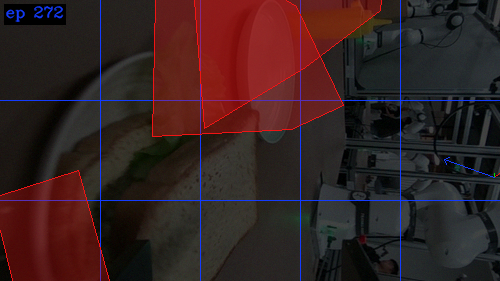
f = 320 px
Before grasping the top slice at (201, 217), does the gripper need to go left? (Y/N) Y
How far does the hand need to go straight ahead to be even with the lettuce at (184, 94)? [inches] 3.0 inches
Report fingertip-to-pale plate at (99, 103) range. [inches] 5.0 inches
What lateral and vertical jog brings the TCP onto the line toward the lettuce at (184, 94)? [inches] left: 2.0 inches / up: 3.1 inches
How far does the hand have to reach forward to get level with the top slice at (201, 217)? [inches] 1.6 inches
